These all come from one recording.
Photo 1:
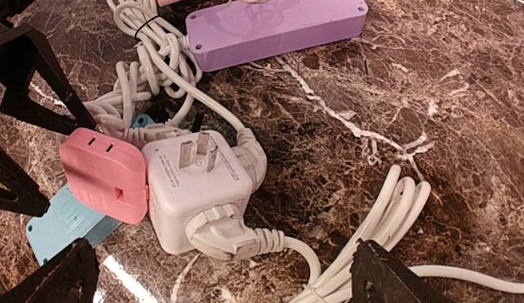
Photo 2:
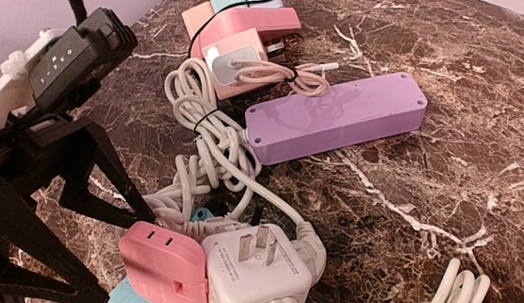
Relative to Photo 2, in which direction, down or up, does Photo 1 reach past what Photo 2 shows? Down.
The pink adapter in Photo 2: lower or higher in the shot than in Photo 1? Lower.
